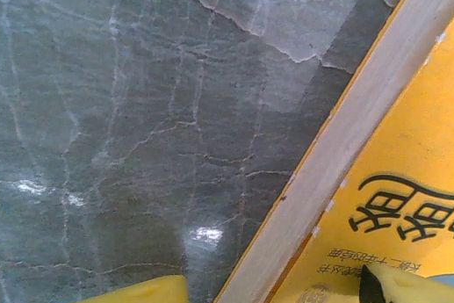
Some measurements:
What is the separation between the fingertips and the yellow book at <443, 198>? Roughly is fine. Estimated at 5cm.
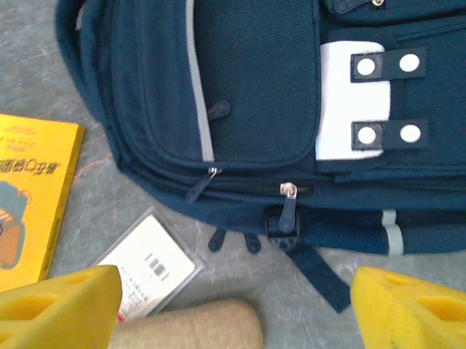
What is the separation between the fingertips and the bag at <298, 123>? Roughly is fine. Estimated at 18cm.
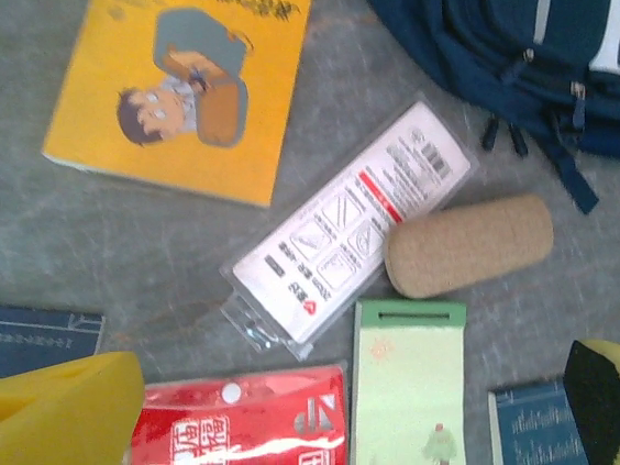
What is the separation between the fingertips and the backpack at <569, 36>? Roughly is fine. Estimated at 39cm.
